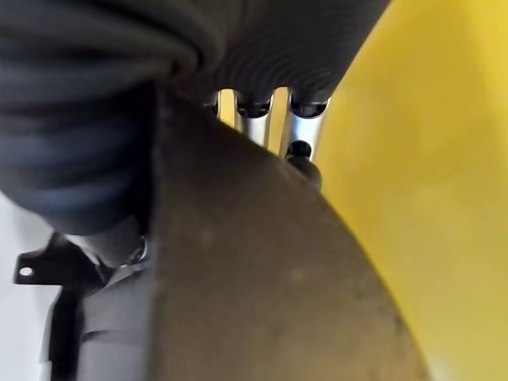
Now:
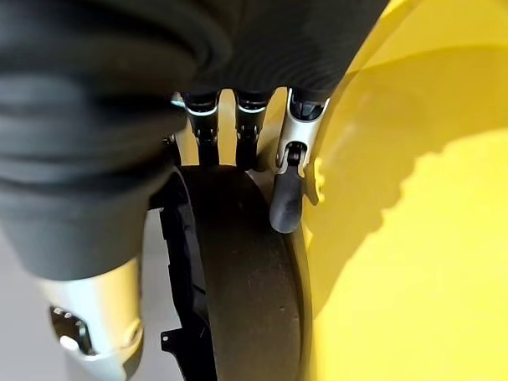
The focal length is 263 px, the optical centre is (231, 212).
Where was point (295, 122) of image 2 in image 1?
on the gripper
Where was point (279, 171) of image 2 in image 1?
moved
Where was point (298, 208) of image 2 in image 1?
moved
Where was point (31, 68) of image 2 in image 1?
on the gripper
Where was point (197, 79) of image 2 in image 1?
on the gripper
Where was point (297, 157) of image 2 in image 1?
moved
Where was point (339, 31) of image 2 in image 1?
on the gripper
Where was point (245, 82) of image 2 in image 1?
on the gripper
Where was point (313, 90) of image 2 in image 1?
on the gripper
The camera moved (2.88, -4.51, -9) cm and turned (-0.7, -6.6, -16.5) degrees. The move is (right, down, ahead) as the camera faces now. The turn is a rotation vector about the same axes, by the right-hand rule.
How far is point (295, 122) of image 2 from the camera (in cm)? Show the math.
Match in image 1: it moves with the camera, so can't triangulate
Estimated depth ≈ 10.8 cm
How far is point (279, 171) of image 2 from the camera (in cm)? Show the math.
Match in image 1: it moved, so can't triangulate
Estimated depth ≈ 11.9 cm
